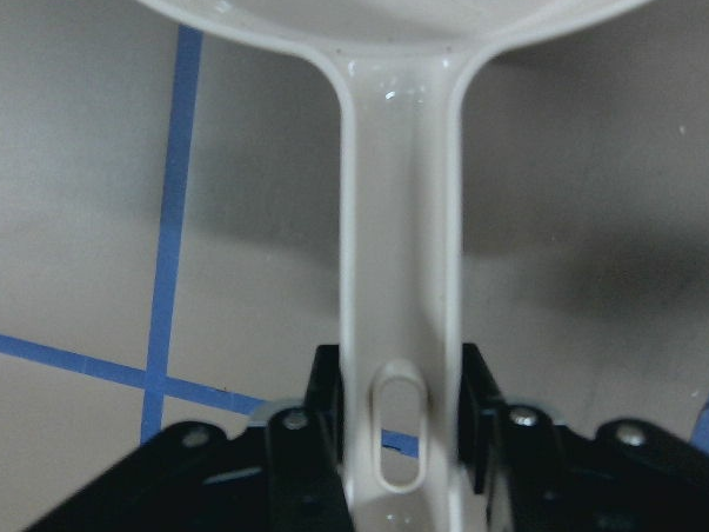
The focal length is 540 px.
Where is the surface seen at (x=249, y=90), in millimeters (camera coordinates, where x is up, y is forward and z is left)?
(73, 225, 43)

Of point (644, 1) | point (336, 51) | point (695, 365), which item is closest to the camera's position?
point (336, 51)

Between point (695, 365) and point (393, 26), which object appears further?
point (695, 365)

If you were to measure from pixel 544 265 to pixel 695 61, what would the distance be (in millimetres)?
93

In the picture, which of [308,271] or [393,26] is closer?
[393,26]

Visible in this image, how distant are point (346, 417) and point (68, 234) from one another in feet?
0.56

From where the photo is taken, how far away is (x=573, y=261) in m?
0.22

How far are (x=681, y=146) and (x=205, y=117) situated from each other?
19.0cm

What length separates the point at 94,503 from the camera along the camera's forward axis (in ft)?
0.28

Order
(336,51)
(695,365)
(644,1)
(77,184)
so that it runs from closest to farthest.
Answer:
1. (336,51)
2. (644,1)
3. (695,365)
4. (77,184)

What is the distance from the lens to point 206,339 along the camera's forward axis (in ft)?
0.81

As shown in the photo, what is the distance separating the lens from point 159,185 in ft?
0.78

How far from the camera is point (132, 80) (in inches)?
9.07

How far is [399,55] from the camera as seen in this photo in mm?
162

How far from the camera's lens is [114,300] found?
248 millimetres

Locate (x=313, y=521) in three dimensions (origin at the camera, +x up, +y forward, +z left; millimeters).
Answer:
(-38, 81, 6)

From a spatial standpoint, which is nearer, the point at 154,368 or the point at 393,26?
the point at 393,26

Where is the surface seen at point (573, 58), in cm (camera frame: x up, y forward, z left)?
(7.9, 20.7, -8.4)

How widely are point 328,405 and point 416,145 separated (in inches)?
3.22

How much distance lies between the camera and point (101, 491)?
8.9cm

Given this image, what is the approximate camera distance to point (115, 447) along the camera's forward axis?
25.7 cm

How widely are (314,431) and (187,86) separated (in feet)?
0.57

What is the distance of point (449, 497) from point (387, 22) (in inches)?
5.78
